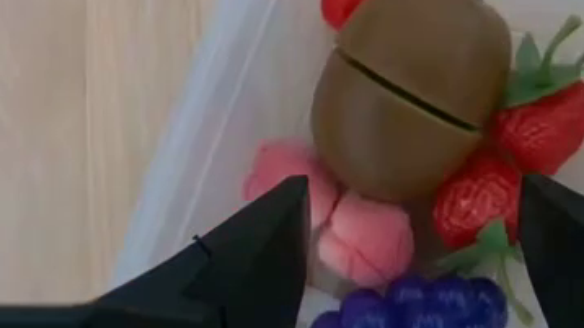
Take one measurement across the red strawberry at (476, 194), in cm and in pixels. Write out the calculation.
Actual span ≈ 2.4 cm
Endpoints: (476, 150), (476, 235)
Span in pixels = 235 - 150 = 85 px
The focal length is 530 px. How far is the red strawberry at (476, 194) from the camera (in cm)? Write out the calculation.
Distance from the camera = focal length × actual span / span in pixels = 530 × 2.4 / 85 = 15.0 cm
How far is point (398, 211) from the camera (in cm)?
15.4
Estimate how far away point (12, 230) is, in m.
0.199
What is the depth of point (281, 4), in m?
0.193
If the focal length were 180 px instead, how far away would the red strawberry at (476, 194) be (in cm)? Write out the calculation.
Distance from the camera = focal length × actual span / span in pixels = 180 × 2.4 / 85 = 5.1 cm
